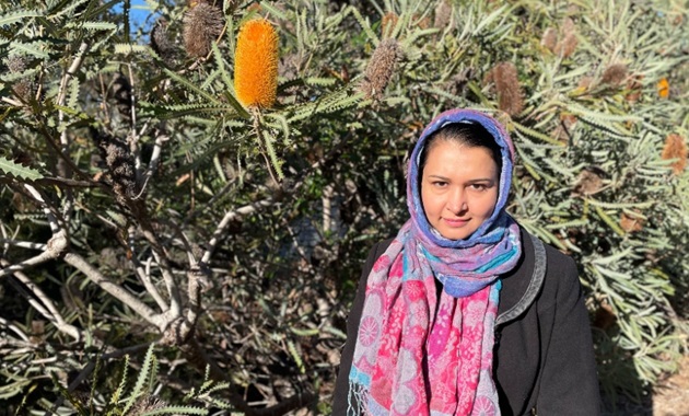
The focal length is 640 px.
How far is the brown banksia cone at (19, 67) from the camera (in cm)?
141.4
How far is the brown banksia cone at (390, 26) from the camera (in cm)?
226.7
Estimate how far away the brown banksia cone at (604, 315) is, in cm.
331.4
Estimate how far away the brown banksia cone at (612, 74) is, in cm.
245.6
